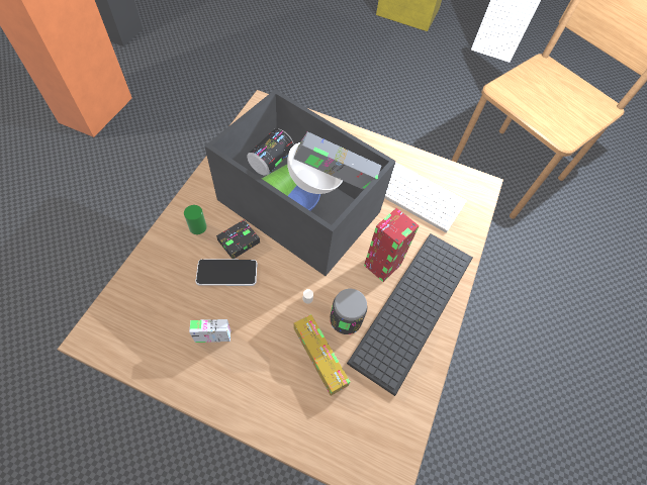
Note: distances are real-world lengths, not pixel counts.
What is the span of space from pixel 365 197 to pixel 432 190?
0.35 m

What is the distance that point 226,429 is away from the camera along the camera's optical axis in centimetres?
96.3

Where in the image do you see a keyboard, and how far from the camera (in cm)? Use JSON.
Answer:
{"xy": [409, 314], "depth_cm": 111.0}

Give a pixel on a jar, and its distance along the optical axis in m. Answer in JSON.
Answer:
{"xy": [348, 311], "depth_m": 1.007}

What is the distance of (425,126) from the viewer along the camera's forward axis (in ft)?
7.65

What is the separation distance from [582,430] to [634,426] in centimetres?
19.9

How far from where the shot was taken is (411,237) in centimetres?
105.6

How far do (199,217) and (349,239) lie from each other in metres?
0.39

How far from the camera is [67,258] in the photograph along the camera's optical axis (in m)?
1.82

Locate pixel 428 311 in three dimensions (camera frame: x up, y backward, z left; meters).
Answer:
(-0.171, -1.114, -0.259)

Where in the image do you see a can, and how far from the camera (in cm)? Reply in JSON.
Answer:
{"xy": [270, 152], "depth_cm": 113.9}

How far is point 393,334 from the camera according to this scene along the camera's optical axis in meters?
1.08

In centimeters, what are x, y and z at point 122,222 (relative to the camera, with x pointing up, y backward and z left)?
(8.4, -192.2, 85.7)

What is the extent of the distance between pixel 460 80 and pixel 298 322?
2.02m

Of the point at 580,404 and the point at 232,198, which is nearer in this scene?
the point at 232,198

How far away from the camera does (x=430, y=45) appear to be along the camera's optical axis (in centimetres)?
267.3

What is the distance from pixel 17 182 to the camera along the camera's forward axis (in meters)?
1.99

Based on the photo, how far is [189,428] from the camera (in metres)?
1.53

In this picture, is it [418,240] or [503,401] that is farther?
[503,401]

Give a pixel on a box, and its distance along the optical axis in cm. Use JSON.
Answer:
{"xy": [390, 244], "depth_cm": 102.1}

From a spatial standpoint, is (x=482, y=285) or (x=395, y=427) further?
(x=482, y=285)
